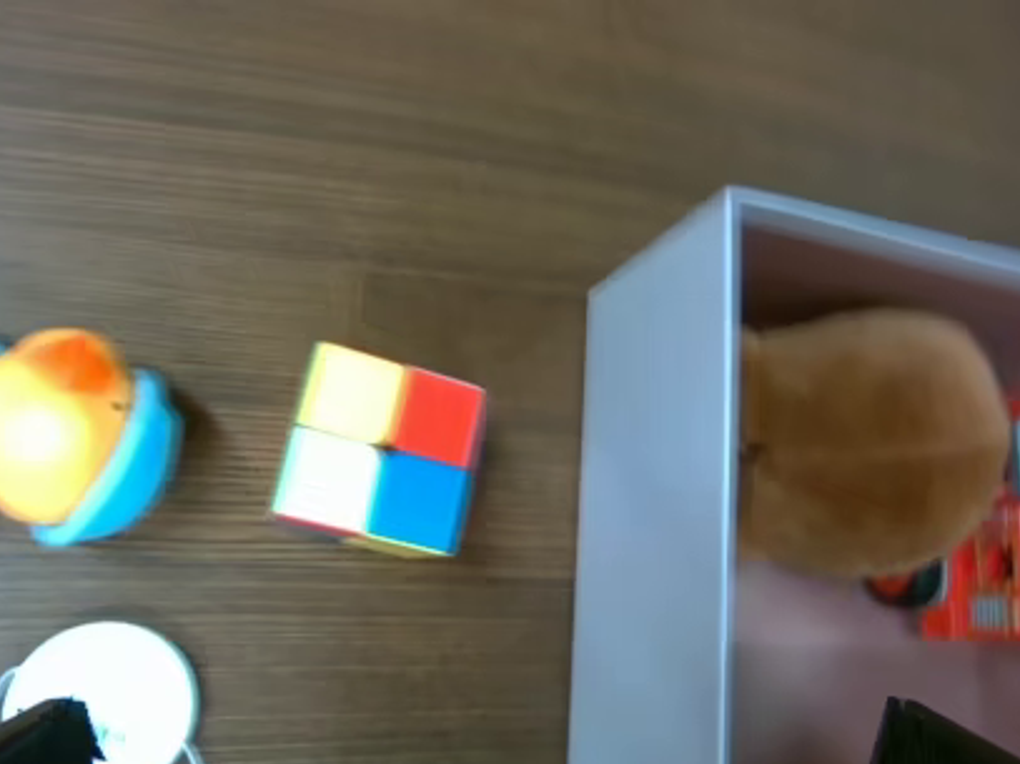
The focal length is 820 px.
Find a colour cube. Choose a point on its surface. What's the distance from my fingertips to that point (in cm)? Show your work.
Where the fingertips would meet: pixel (478, 739), depth ~ 9.5 cm
Colour cube: pixel (377, 472), depth ~ 22.3 cm
Forward = object depth - fingertip depth = 22.3 - 9.5 = 12.8 cm
Right of the fingertips ~ -2.9 cm
Down from the fingertips ~ -2.8 cm
Straight-line distance = sqrt(forward**2 + right**2 + down**2) = sqrt(12.8**2 + (-2.9)**2 + (-2.8)**2) = 13.4 cm
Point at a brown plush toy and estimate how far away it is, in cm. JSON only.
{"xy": [873, 399], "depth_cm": 24.0}
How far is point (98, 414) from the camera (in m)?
0.21
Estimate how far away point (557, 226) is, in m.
0.31
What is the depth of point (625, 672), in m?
0.24
